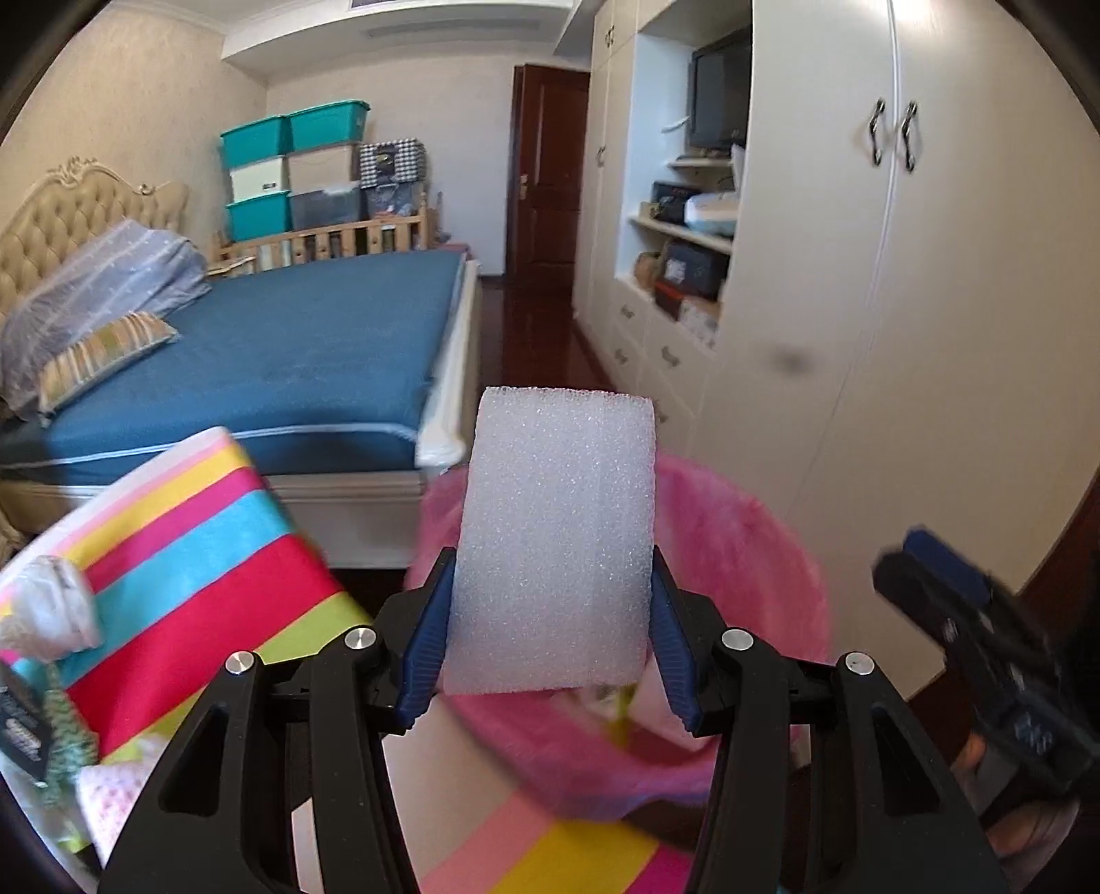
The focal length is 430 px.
How far does the pink bag at 723,547 lie from the point of view of this shot, in metres?
=> 0.284 m
From this vantage point, how far off is the white foam block at 555,544, in metres?
=> 0.107 m
The white foam block at 555,544 to the blue cover at 315,361, how far, in metres?
=> 0.846 m
